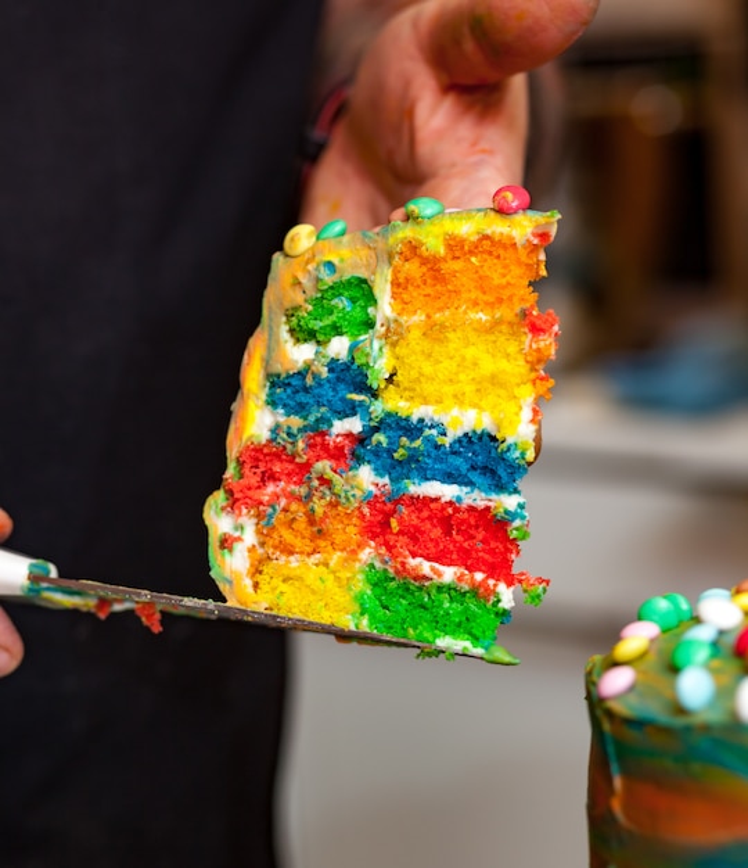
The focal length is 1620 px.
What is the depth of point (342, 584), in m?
0.580
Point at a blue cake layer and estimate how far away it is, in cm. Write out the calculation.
Location: (438, 456)
Opposite edges: (362, 443), (525, 472)
Size in pixels = √((525 - 362)² + (472 - 443)²) = 166 px
Actual size ≈ 5.8 cm
Distance = focal length × actual size / size in pixels = 1620 × 5.8 / 166 = 56.6 cm
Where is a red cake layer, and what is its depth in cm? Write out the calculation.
Location: (441, 534)
Opposite edges: (363, 516), (517, 552)
Size in pixels = √((517 - 363)² + (552 - 516)²) = 158 px
Actual size ≈ 5.5 cm
Distance = focal length × actual size / size in pixels = 1620 × 5.5 / 158 = 56.4 cm
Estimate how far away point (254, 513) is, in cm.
58.8
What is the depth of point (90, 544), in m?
0.742
